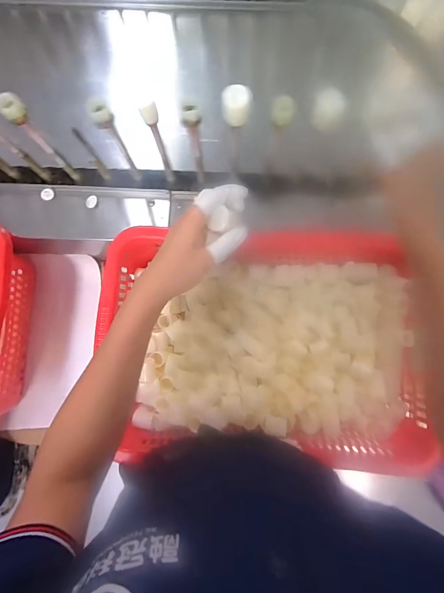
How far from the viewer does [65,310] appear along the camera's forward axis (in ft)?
2.31

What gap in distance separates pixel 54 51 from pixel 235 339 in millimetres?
714

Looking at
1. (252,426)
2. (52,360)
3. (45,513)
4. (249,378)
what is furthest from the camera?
(52,360)

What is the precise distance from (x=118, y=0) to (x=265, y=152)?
0.45 m

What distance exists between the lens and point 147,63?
28.05 inches

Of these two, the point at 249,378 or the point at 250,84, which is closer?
the point at 249,378

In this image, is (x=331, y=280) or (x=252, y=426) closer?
(x=252, y=426)

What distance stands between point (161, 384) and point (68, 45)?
715mm

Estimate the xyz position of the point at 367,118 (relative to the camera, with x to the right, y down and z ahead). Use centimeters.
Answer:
(31.9, -38.7, 70.8)

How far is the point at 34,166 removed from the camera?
1.641 feet

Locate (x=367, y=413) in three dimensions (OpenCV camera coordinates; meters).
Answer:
(0.249, 0.198, 0.568)

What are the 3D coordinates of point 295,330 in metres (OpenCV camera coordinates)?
(0.137, 0.064, 0.620)

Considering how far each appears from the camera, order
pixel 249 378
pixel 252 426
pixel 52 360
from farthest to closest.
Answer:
pixel 52 360, pixel 249 378, pixel 252 426

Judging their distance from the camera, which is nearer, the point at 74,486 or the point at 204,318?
the point at 74,486

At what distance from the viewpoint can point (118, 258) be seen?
0.54 meters

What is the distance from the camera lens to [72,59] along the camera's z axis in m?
0.70

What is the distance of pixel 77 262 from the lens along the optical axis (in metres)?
0.69

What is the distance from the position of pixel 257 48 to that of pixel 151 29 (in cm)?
22.2

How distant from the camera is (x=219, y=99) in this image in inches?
30.77

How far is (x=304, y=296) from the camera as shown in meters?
0.63

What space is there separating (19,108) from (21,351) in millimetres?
445

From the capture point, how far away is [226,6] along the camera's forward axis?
62.9cm

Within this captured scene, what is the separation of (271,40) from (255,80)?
0.08 meters
